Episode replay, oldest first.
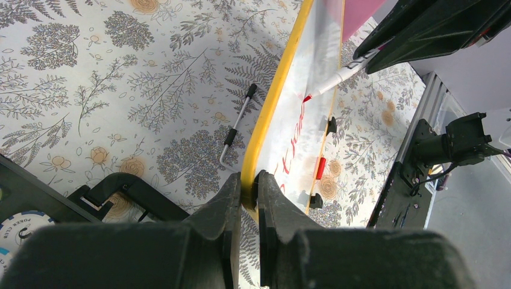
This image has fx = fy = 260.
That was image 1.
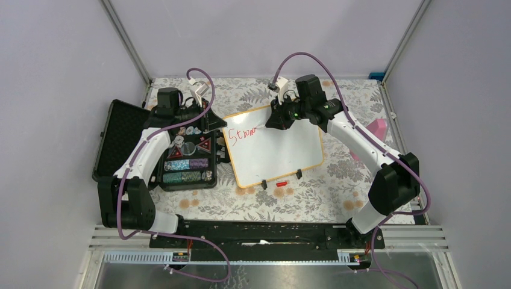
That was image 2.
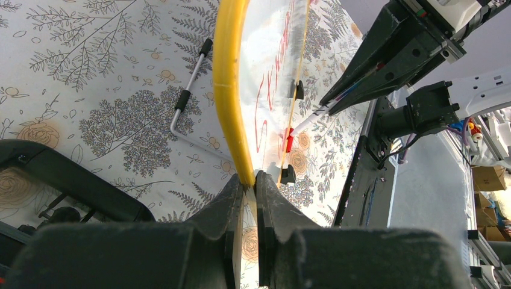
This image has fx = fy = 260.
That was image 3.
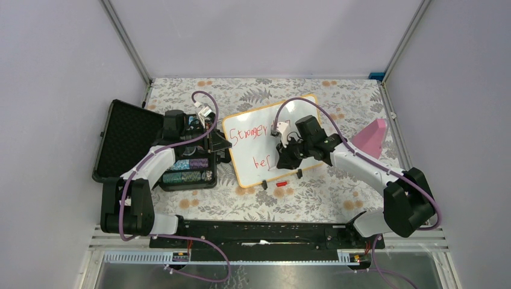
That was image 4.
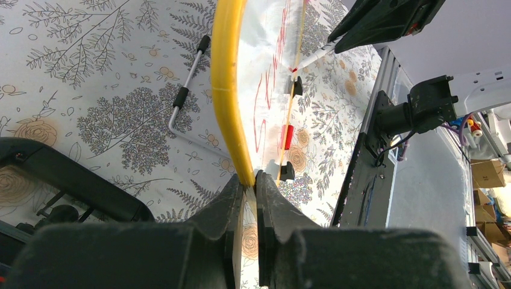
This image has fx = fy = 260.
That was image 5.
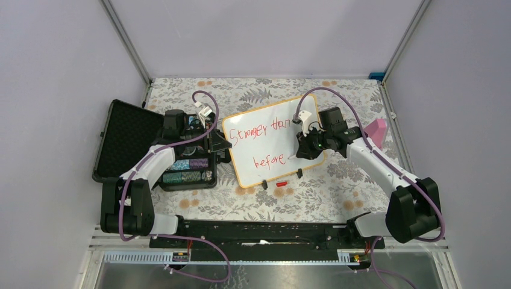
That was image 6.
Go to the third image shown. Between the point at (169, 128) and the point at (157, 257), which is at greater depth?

the point at (169, 128)

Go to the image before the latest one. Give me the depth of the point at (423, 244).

about 3.3 cm

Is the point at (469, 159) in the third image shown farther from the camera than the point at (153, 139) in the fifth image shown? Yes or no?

yes

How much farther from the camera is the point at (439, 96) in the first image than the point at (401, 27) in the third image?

51.1 cm

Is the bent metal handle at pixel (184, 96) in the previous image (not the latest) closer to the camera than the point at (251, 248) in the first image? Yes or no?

yes

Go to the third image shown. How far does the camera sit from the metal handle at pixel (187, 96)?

about 30.9 cm

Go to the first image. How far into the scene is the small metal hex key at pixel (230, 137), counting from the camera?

about 38.2 cm

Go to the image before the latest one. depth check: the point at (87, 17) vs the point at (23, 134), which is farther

the point at (87, 17)

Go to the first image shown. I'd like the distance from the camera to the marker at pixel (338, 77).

about 21.7 cm

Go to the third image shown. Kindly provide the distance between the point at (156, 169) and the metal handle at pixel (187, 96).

about 9.5 cm

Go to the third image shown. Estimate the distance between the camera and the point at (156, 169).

about 26.7 cm

